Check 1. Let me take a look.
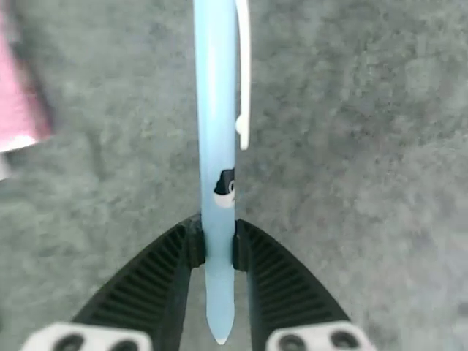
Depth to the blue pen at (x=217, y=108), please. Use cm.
10.5
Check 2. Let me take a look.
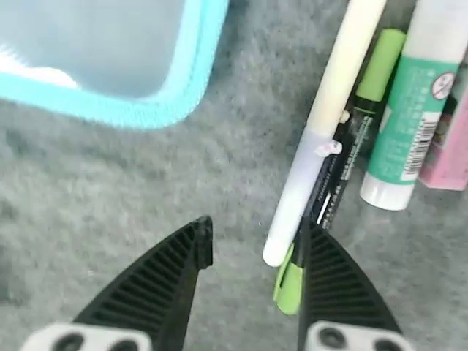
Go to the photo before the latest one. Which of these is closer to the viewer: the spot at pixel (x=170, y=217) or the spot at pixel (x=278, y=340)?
spot at pixel (x=278, y=340)
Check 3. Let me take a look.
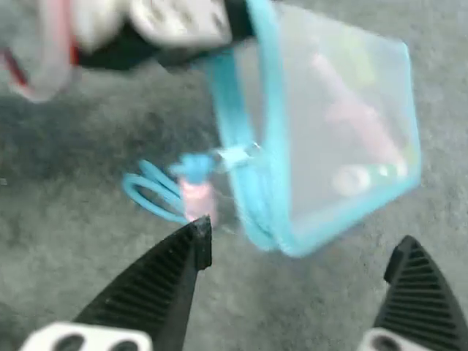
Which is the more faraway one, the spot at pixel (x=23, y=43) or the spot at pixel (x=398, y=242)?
spot at pixel (x=398, y=242)
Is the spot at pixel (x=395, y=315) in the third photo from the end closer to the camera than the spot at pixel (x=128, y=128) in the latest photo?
Yes.
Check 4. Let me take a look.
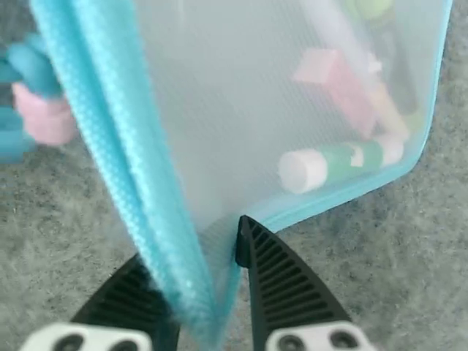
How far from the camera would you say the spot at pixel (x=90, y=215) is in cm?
18.6
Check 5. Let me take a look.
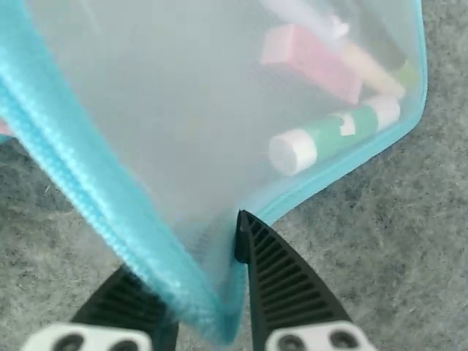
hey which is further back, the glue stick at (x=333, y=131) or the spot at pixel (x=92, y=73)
glue stick at (x=333, y=131)
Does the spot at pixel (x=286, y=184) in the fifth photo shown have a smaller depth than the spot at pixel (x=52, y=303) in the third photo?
Yes.
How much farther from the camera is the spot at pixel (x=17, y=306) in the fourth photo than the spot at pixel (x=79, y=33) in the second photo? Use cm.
5.3
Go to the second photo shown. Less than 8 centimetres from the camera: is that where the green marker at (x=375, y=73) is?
No.
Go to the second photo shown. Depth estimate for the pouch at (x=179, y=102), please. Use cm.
12.0
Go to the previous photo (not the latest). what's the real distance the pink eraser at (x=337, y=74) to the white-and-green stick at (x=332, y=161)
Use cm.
4.8
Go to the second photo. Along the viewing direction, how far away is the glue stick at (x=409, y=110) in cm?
12.1
